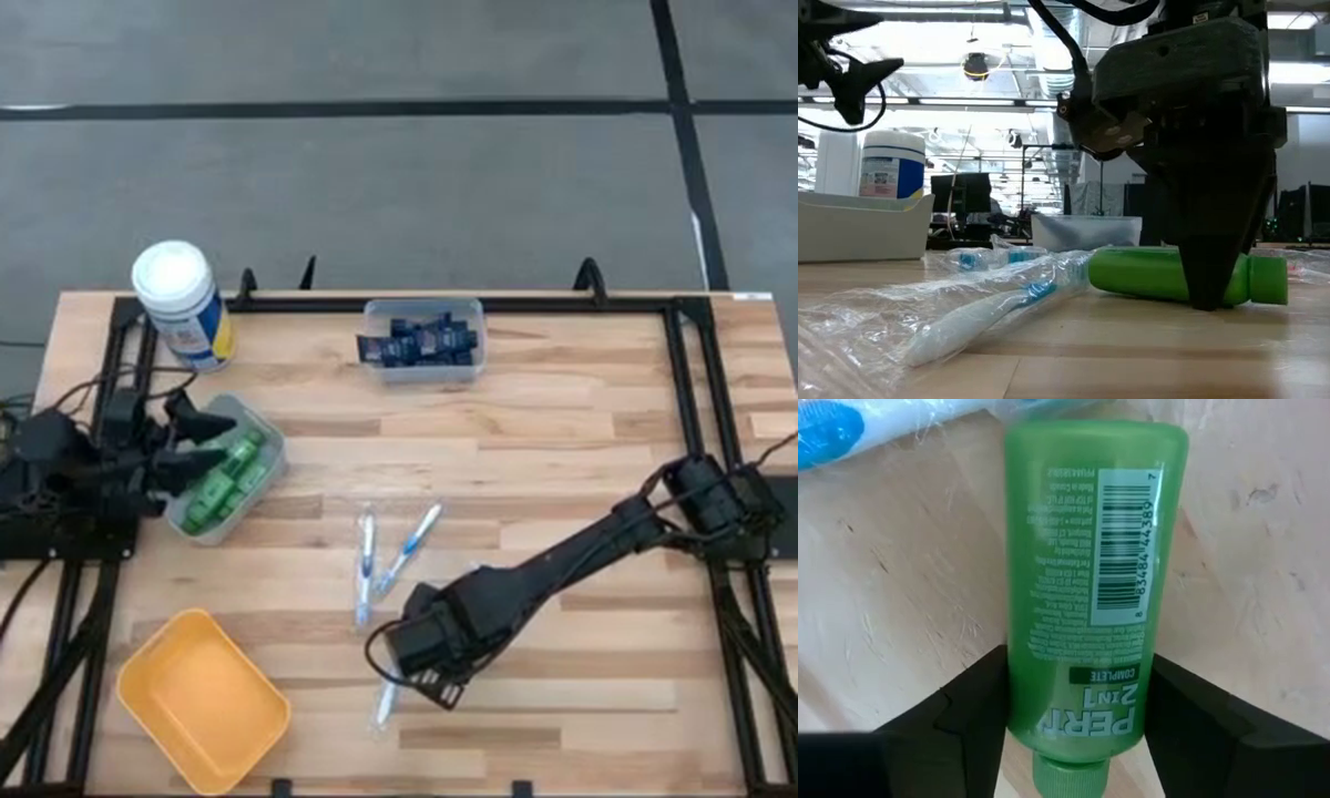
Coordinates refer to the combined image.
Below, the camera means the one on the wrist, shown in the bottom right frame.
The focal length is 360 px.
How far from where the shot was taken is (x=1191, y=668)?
10.6 cm

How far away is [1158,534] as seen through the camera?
7.7cm

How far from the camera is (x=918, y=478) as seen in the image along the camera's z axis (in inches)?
3.44

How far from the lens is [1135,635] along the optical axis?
8.1 cm

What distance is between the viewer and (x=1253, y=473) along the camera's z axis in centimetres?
8.9

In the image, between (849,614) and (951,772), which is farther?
(849,614)

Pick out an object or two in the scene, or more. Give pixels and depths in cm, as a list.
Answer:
- bright green bottle (1094,565): 7.5 cm

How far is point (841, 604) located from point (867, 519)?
0.087 ft

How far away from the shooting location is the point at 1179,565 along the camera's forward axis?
96 millimetres

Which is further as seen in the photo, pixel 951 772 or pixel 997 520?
pixel 997 520

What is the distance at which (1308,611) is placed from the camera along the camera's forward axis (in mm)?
101

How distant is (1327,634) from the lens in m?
0.103

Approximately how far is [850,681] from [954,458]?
0.074m

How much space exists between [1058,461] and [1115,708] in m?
0.056

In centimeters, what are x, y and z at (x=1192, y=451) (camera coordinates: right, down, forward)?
(3.1, -3.5, 8.7)

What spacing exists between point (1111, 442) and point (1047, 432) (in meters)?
0.012

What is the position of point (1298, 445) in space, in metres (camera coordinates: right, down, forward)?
(0.055, -0.036, 0.087)

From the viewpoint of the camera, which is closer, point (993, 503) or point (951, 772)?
point (951, 772)
